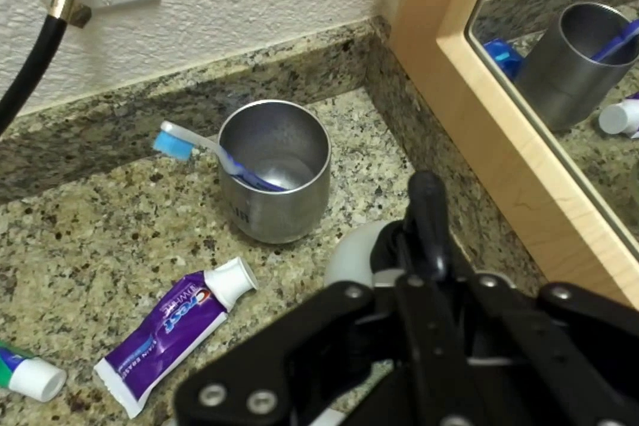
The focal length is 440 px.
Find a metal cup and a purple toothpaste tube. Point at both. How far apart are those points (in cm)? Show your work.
Metal cup: at (274, 137), depth: about 35.0 cm
Purple toothpaste tube: at (189, 313), depth: about 32.8 cm
Difference across the image: about 14.8 cm
Depth difference = 35.0 - 32.8 = 2.2 cm
Total distance = sqrt(difference across the image^2 + depth difference^2) = sqrt(14.8^2 + 2.2^2) = 15.0 cm
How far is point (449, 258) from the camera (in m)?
0.145
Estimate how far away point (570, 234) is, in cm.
28.9
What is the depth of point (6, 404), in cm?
31.4
